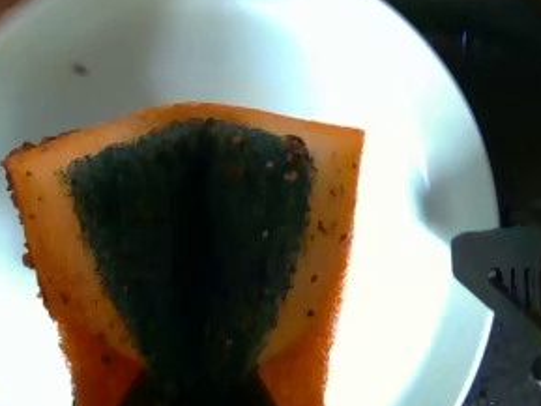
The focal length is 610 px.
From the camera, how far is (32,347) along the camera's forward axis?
0.187 m

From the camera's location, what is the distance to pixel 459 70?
0.236 metres

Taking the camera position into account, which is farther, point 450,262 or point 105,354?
point 450,262

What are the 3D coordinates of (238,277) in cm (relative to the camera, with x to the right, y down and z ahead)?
(-0.4, 1.0, 8.0)

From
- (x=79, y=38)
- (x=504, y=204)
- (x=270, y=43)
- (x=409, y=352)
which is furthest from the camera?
(x=504, y=204)

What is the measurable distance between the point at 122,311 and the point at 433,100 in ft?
0.524

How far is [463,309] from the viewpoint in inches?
8.58

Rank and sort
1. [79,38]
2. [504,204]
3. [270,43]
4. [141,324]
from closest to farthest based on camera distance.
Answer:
[141,324]
[79,38]
[270,43]
[504,204]

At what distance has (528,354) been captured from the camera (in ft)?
0.787

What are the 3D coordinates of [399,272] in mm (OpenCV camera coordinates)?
(43, 24, 217)

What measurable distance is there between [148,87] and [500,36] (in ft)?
0.452

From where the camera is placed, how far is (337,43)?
20.2 cm

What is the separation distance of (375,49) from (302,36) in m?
0.025

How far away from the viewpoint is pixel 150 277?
77 millimetres

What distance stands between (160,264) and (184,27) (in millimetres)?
125

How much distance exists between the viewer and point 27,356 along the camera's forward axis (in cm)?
18.6

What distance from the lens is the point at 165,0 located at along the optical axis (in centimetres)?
18.0

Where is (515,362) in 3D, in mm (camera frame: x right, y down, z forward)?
(89, 58, 238)

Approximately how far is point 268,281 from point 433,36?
17.7cm

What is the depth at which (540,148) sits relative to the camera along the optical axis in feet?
0.801

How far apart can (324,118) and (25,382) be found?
0.129 meters

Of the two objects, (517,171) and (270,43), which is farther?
(517,171)
